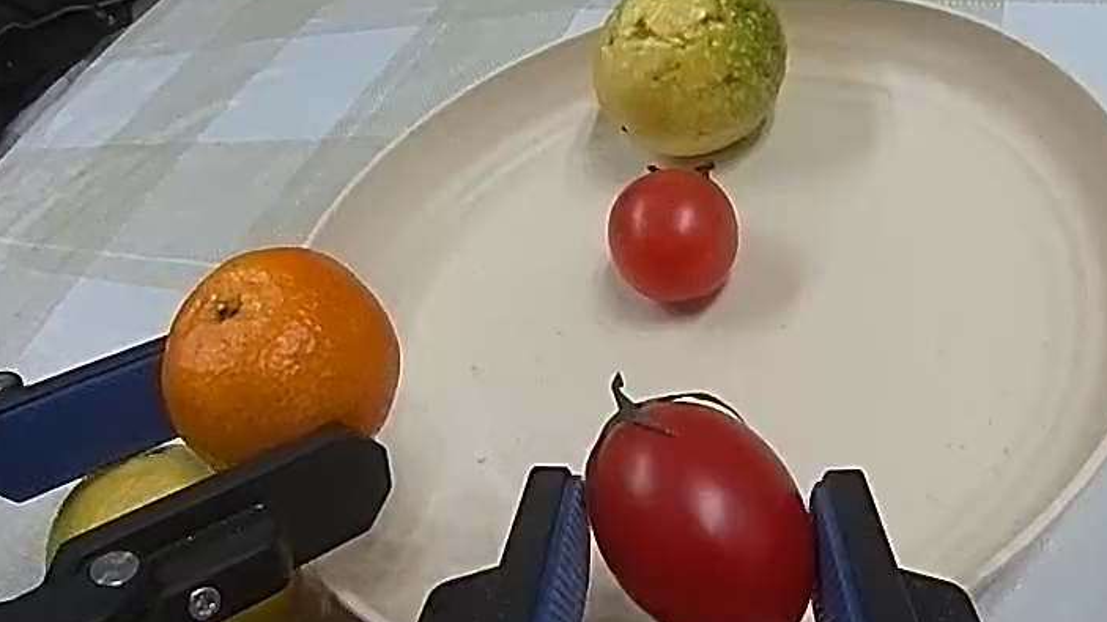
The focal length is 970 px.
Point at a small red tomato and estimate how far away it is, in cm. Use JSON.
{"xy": [670, 233], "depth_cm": 20.5}
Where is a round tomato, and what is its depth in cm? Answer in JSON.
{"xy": [696, 517], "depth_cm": 10.9}
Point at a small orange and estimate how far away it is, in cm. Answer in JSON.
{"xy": [276, 347], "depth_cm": 13.9}
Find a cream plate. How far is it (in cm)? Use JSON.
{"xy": [942, 311], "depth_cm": 20.0}
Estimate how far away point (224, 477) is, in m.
0.124
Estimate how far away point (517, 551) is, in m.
0.100
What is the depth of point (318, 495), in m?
0.135
